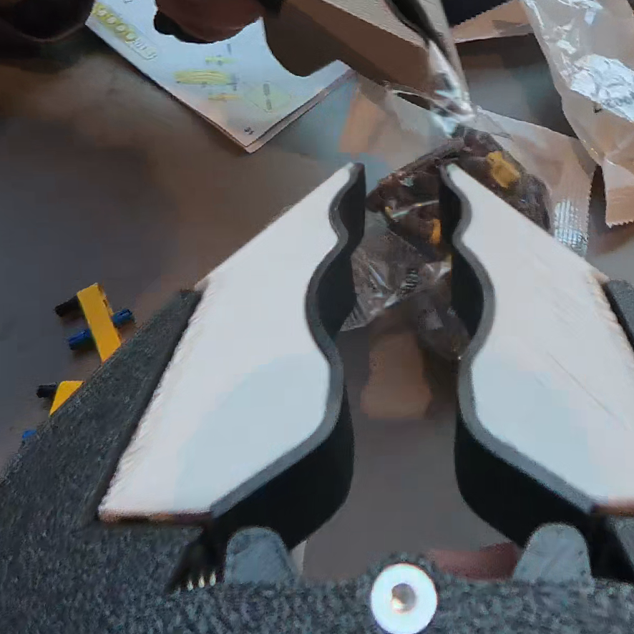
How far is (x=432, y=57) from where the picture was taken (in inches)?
6.62

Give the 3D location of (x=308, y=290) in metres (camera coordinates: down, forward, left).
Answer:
(-0.005, 0.096, 0.000)

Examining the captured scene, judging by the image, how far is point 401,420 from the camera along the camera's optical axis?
0.21m

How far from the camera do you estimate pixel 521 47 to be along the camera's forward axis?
0.903 feet

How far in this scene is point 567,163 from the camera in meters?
0.24

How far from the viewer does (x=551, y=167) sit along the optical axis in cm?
23.6

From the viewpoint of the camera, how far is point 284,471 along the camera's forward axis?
7.1 centimetres

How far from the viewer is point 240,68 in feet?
0.97

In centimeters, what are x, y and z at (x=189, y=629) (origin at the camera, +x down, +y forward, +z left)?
(2.6, 5.7, 1.0)

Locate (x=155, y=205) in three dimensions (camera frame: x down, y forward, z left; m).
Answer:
(-0.054, 0.270, 0.069)

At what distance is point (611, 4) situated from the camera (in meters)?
0.22

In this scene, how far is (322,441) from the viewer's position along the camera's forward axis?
7.4 cm
